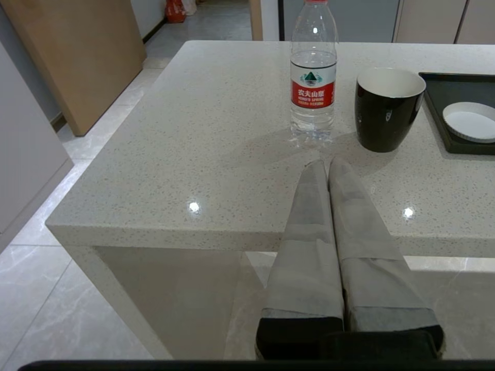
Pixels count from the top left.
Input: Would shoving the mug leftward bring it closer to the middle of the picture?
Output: yes
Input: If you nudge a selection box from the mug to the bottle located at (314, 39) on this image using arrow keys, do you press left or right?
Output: left
